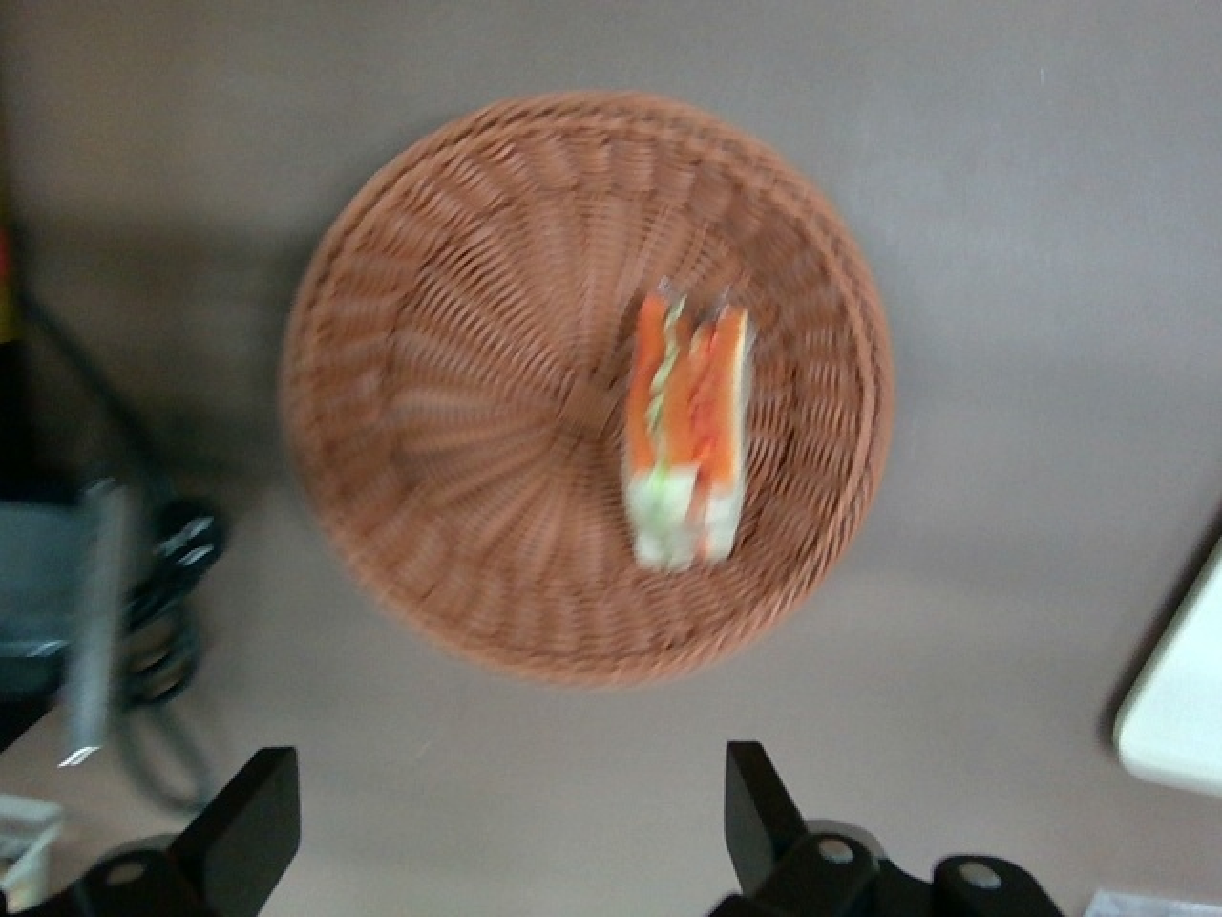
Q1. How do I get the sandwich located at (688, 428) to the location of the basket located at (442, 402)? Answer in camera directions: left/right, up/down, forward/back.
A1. 12.5 centimetres to the left, 1.8 centimetres up, 7.3 centimetres forward

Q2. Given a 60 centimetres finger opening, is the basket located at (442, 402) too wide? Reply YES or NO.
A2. NO

